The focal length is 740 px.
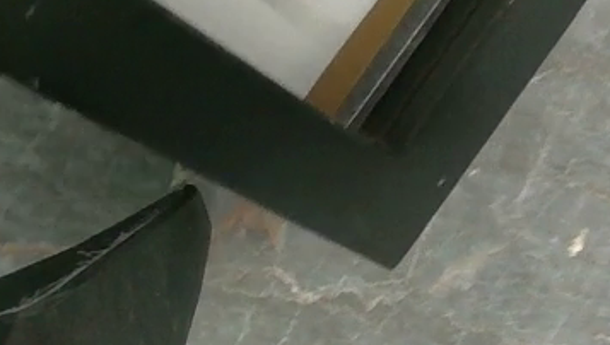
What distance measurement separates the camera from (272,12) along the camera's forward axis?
14.9 cm

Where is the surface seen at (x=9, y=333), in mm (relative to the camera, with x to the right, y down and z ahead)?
(-31, 17, 86)

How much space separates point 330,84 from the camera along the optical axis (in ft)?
0.528

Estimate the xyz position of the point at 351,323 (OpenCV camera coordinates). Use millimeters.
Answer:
(13, 40, 201)

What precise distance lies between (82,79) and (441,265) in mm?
123

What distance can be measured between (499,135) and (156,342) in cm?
11.0

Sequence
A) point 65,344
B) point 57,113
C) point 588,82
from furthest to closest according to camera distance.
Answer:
point 588,82 > point 57,113 > point 65,344

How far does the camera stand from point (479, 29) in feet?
0.508

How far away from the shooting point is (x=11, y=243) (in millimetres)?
146

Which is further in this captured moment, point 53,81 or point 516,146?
point 516,146

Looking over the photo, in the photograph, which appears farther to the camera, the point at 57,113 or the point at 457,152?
the point at 457,152

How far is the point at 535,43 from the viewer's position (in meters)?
0.162

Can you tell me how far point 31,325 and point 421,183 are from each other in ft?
0.312

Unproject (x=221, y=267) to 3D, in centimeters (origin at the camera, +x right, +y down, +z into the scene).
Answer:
(-1.8, 2.1, 17.2)

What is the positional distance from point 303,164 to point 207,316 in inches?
1.98

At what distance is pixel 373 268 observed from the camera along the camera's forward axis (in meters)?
0.196

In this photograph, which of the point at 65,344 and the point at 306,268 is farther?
the point at 306,268

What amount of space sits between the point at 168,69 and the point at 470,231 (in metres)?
0.115

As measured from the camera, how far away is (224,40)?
0.483 ft

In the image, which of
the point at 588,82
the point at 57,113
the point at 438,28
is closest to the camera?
the point at 57,113

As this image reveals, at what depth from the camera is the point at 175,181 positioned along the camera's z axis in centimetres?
15.6

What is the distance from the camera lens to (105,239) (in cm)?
11.9
